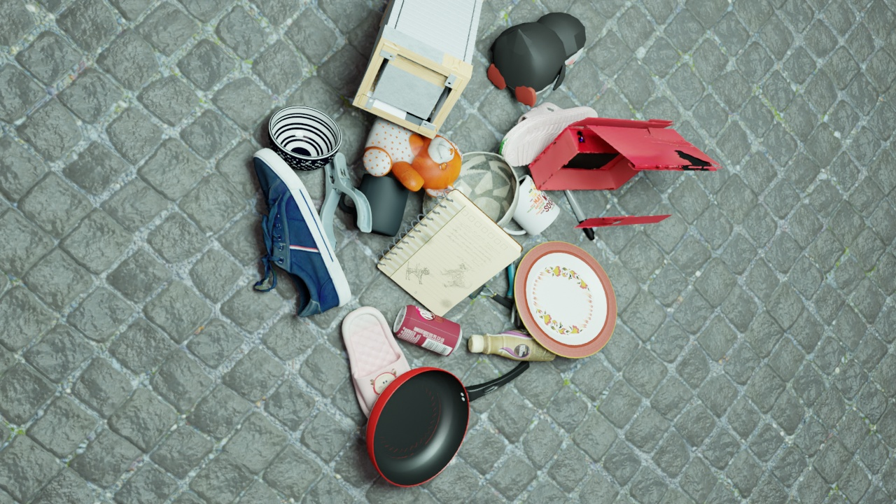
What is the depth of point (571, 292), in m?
1.22
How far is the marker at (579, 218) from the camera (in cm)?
126.7
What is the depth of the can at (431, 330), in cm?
115.7
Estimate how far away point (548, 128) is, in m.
1.17
